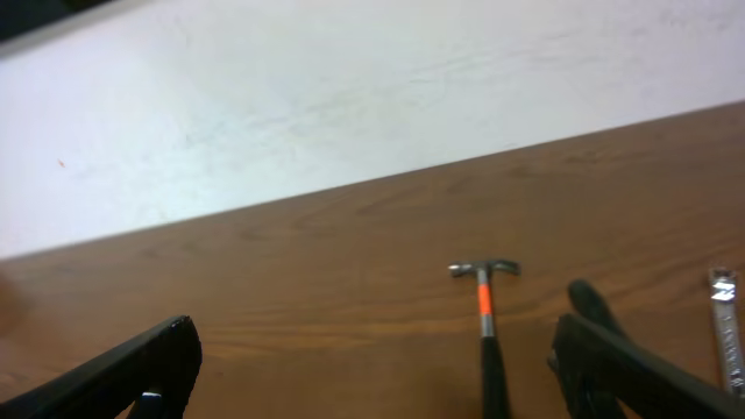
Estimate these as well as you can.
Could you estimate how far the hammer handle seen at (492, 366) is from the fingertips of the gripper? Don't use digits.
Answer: Twenty-two centimetres.
